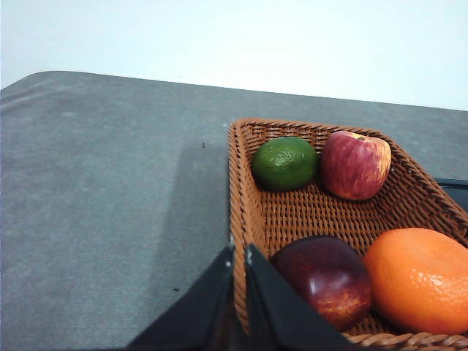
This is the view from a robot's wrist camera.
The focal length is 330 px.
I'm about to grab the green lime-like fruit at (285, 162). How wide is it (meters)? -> Approx. 0.071 meters
